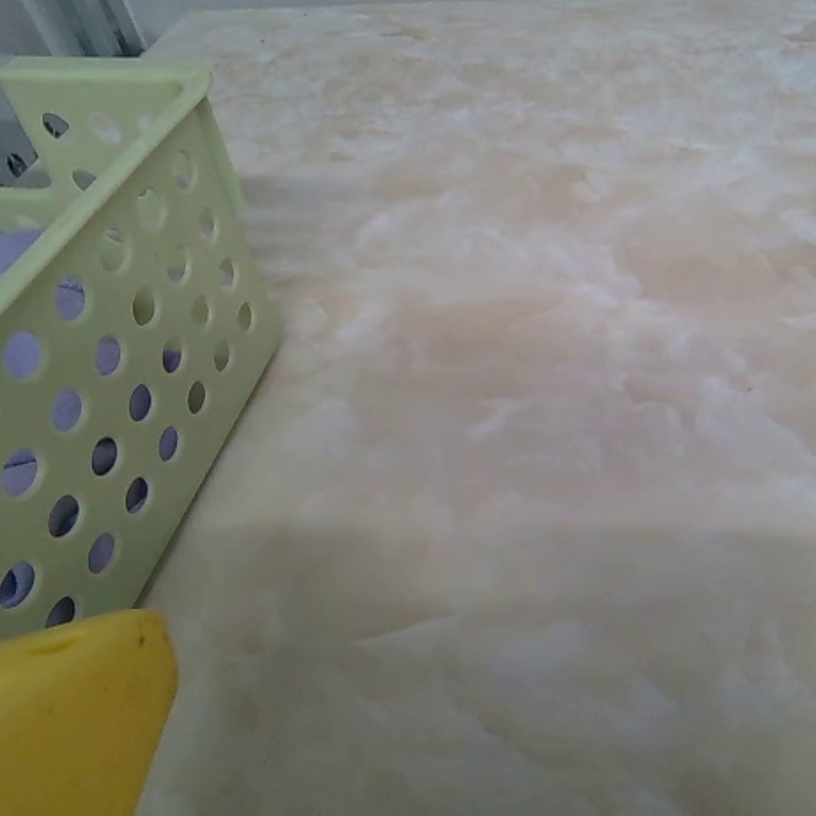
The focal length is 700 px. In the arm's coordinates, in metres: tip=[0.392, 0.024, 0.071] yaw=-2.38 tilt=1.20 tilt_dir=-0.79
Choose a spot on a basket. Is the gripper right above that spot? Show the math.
Basket: pixel (163, 346)
Spot straight below the gripper: (528, 772)
Offset right in the image ≈ -0.083 m
Offset up in the image ≈ 0.078 m
Image right, in the arm's axes = (cos(yaw), sin(yaw)) = (cos(-2.38), sin(-2.38)) = (-0.724, -0.690)
Image up, in the arm's axes = (-sin(yaw), cos(yaw)) = (0.690, -0.724)
Move = offset right · image right + offset up · image up = -0.083 · (-0.724, -0.690) + 0.078 · (0.690, -0.724) = (0.114, 0.001) m
Target = tip + move = (0.392, 0.024) + (0.114, 0.001) = (0.506, 0.025) m
Distance to move = √(0.114² + 0.001²) = 0.114 m
Lined up (within 0.02 m)? 0.114 ≥ 0.02, so no
